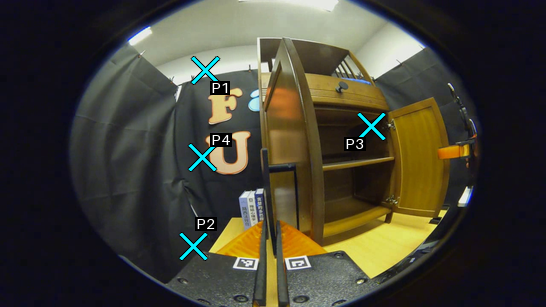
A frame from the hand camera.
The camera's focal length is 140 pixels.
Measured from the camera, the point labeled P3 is 550 mm away.
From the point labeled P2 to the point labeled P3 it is 1441 mm.
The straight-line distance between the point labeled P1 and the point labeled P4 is 994 mm.
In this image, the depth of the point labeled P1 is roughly 977 mm.
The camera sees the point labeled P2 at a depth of 665 mm.
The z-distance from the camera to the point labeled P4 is 910 mm.
